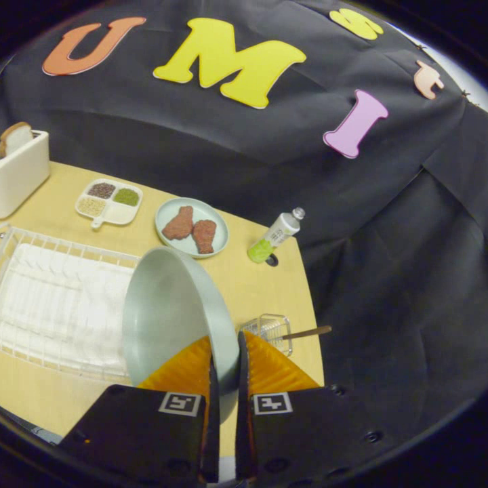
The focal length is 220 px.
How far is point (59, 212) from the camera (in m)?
0.423
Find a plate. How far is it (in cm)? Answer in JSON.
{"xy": [205, 212], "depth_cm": 65.3}
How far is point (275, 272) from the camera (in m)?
0.643
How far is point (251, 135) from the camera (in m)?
0.582
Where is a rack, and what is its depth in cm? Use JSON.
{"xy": [53, 287], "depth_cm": 31.0}
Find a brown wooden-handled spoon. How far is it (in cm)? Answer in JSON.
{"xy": [324, 329], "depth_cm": 34.1}
